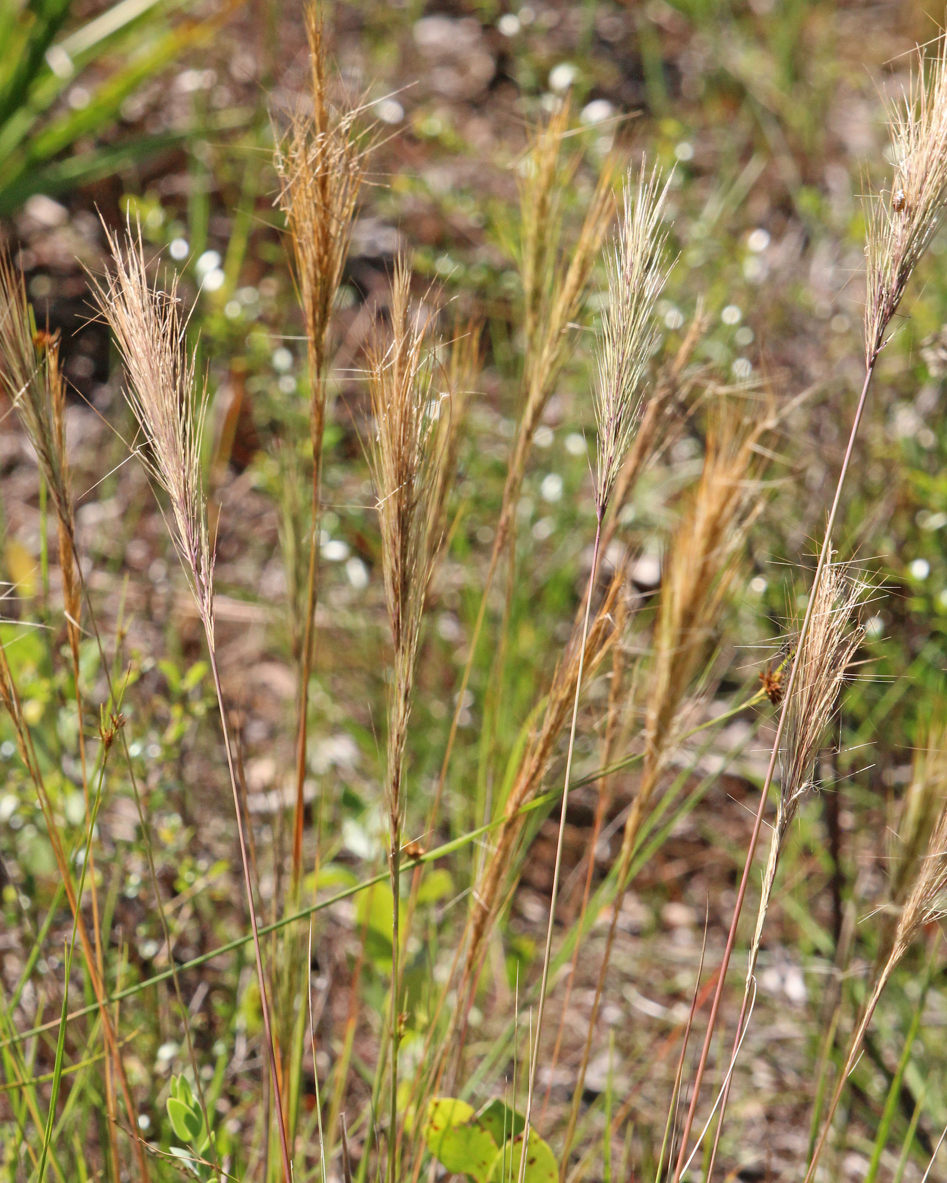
Measure the wispy grass plume @ 684,634 to the feathery seed head @ 406,495, straight line.
166 mm.
how far away is the wispy grass plume @ 684,634 from the camera in this shot
728 mm.
The feathery seed head @ 406,495: how long?
240 mm.
